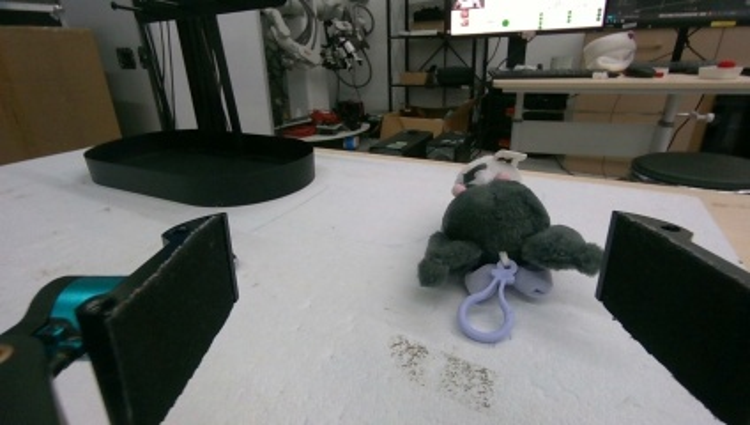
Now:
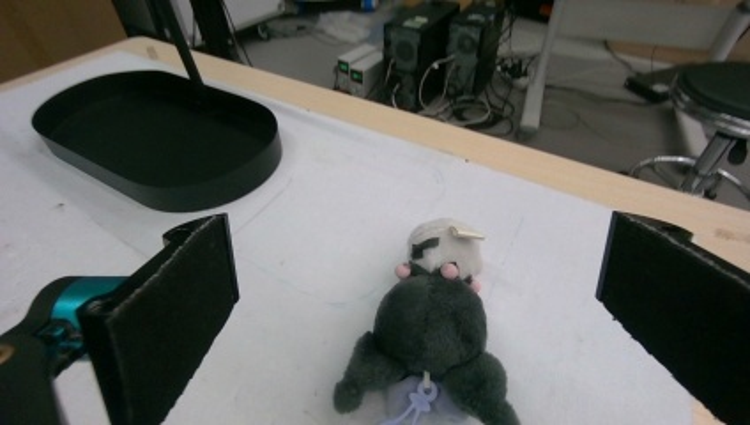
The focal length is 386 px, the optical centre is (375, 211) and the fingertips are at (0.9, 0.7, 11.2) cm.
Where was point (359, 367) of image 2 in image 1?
[439, 248]
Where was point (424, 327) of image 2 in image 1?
[495, 203]
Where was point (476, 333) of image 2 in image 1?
[540, 208]
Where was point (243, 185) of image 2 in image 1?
[285, 187]
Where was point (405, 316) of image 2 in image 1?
[475, 199]
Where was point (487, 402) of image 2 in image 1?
[571, 246]
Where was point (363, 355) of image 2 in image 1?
[439, 242]
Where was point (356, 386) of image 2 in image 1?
[440, 258]
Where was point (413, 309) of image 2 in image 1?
[480, 195]
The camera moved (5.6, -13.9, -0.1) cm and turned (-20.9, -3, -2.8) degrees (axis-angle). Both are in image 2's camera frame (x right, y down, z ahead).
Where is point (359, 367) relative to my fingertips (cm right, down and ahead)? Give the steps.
In image 1: (439, 248)
Lens distortion: small
Corrected for the turn = (439, 248) rotated by (20.9, 3, 2.8) degrees = (464, 108)
Parallax in y = 108 − 367 = -259 px
Pixels from centre = 108 − 211 = -103 px
Depth = (focal length × move down − pixels from centre × move ahead) / parallax = (386 × (-13.9) − (-103) × (-0.1)) / (-259) = (-5365.4 − 10.3) / (-259) = -5375.7 / (-259) = 20.8 cm
Right of the camera = (x − centre x) × depth / focal length = (359 − 375) × 20.8 / 386 = -0.9 cm
Down from the camera = (y − centre y) × depth / focal length = (367 − 211) × 20.8 / 386 = 8.4 cm
Offset = (right, down, depth) − fingertips = (-0.9, 8.4, 20.8) − (0.9, 0.7, 11.2) = (-1.8, 7.7, 9.6) cm
Between the fingers? no
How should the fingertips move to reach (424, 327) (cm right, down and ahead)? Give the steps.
In image 1: (495, 203)
Lens distortion: small
Corrected for the turn = (495, 203) rotated by (20.9, 3, 2.8) degrees = (532, 60)
Parallax in y = 60 − 327 = -267 px
Pixels from centre = 60 − 211 = -151 px
Depth = (focal length × move down − pixels from centre × move ahead) / parallax = (386 × (-13.9) − (-151) × (-0.1)) / (-267) = (-5365.4 − 15.1) / (-267) = -5380.5 / (-267) = 20.2 cm
Right of the camera = (x − centre x) × depth / focal length = (424 − 375) × 20.2 / 386 = 2.6 cm
Down from the camera = (y − centre y) × depth / focal length = (327 − 211) × 20.2 / 386 = 6.1 cm
Offset = (right, down, depth) − fingertips = (2.6, 6.1, 20.2) − (0.9, 0.7, 11.2) = (1.7, 5.4, 9.0) cm
Between the fingers? no
